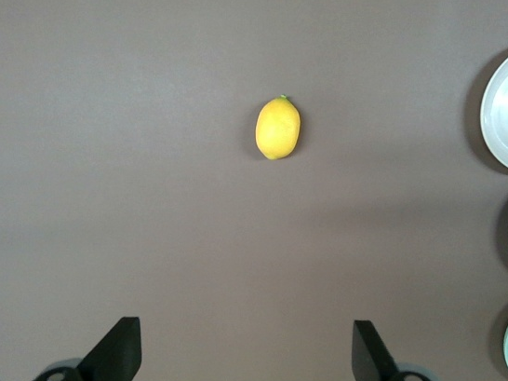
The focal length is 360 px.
1. How much do the fingers need to go left or right to get in line with the lemon? Report lengths in meters. Just the number. Positive means right.
0.022
2. In the end effector frame, what up/down move lines me up with the lemon? Report lengths in meters. Just the number. Count down as positive.
-0.142
